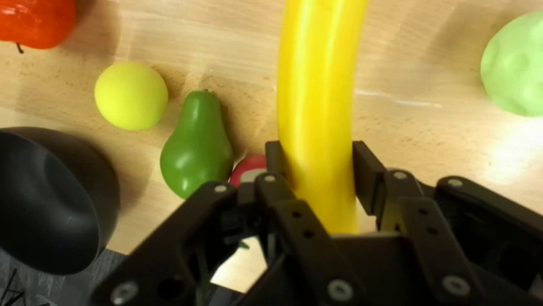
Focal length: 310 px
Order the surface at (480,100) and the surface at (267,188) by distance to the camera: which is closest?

The surface at (267,188) sits closer.

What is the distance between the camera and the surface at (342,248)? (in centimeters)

8.9 cm.

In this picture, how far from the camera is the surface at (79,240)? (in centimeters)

Looks like 37.3 cm.

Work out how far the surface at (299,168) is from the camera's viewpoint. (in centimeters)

Roughly 14.9 cm.

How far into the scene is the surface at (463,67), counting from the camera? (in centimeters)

23.3 cm.

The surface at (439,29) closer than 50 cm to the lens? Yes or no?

yes

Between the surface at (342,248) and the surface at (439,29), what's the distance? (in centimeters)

Close to 20.8 cm.

